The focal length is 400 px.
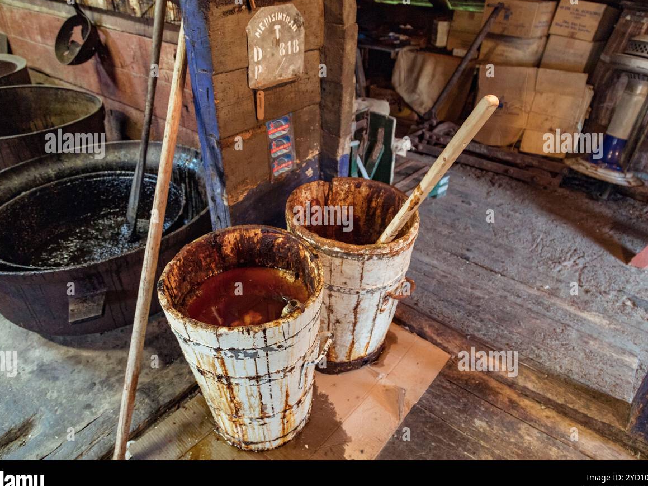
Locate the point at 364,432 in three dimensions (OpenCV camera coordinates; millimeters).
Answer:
(249, 1173, 2503)

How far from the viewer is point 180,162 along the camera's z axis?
3801 mm

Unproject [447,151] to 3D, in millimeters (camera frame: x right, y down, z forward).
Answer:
(630, -470, 2073)

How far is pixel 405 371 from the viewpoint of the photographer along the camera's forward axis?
2886mm

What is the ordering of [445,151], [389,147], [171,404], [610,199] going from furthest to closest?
[610,199]
[389,147]
[171,404]
[445,151]

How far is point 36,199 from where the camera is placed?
3615 mm

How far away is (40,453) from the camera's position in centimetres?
240

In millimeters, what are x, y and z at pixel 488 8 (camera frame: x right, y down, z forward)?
(2645, -3765, 6488)

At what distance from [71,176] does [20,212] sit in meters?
0.56

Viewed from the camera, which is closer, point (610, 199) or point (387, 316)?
point (387, 316)

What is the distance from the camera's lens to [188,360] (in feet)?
6.63

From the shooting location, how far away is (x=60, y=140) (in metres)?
3.87

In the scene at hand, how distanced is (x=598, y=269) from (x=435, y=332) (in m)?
2.35

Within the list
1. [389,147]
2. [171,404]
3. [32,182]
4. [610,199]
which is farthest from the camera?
[610,199]

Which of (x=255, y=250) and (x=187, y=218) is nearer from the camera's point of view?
(x=255, y=250)

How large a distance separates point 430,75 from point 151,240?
6.73m

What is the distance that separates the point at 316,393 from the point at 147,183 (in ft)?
8.66

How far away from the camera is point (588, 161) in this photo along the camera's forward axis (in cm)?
529

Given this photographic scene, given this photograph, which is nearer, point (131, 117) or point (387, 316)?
point (387, 316)

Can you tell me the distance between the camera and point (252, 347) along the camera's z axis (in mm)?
1779

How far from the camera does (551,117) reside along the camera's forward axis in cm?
608

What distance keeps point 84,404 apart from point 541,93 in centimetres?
681

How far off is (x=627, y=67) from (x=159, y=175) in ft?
16.6
